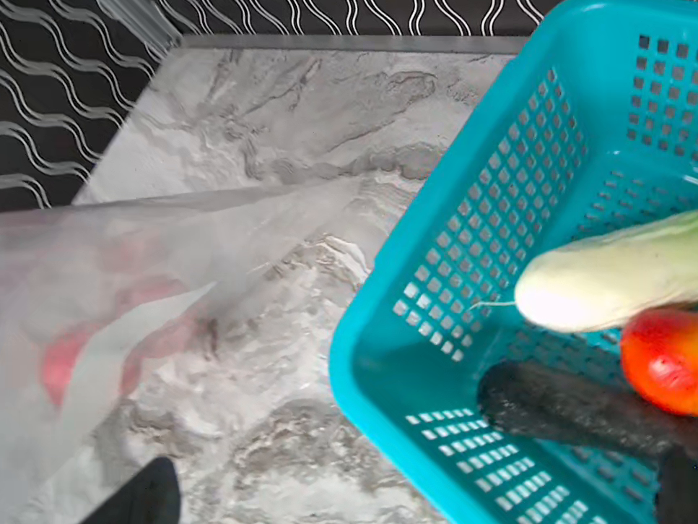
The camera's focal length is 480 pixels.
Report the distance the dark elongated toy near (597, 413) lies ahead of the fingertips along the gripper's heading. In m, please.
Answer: 0.115
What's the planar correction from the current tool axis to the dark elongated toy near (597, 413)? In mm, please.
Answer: right 94, down 114
